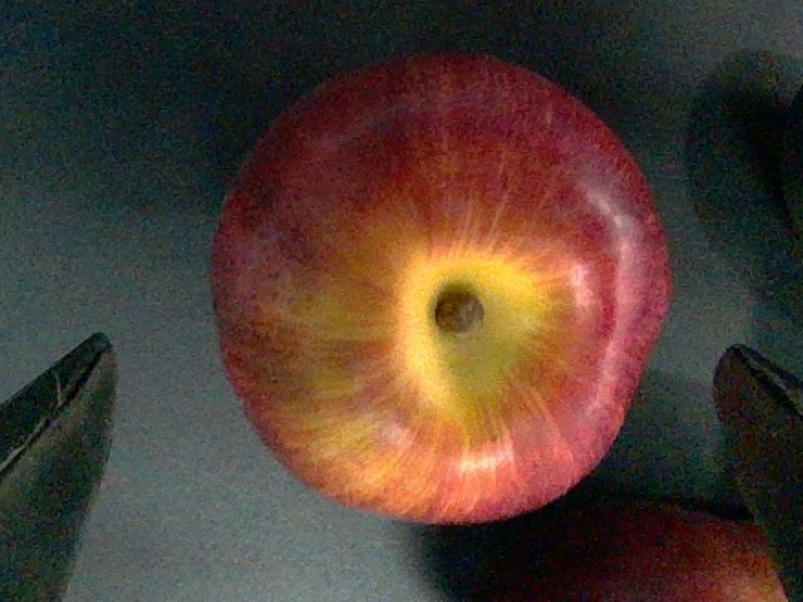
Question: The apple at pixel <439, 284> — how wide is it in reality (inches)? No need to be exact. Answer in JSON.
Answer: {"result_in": 3}

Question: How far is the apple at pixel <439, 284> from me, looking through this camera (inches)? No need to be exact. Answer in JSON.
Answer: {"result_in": 4}

